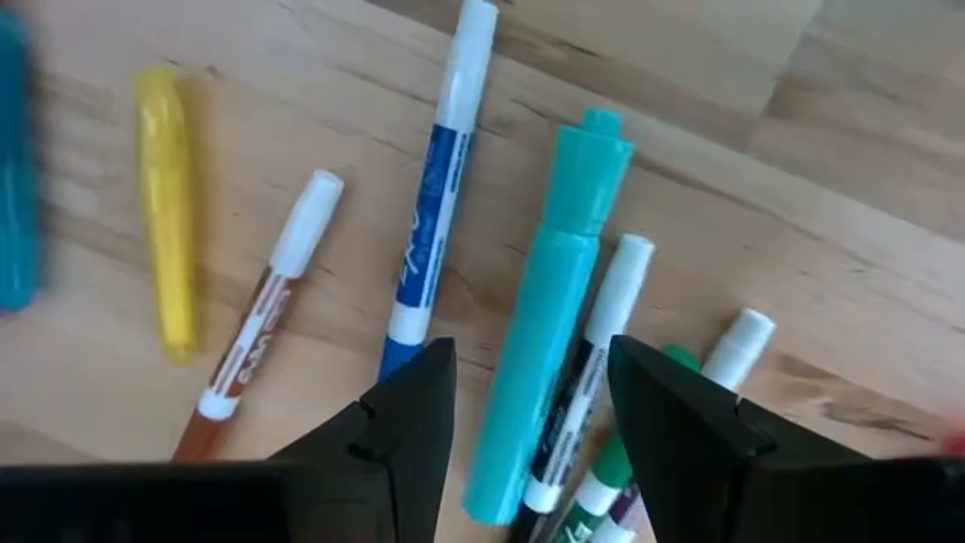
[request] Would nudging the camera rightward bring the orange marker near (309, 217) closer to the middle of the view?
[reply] no
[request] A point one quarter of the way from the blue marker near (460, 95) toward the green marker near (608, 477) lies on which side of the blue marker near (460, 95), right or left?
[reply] right
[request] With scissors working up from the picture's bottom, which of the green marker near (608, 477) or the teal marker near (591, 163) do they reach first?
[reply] the green marker
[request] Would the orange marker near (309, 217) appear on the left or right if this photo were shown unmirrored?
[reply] left
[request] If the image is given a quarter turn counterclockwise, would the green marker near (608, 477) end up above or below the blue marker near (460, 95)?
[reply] above
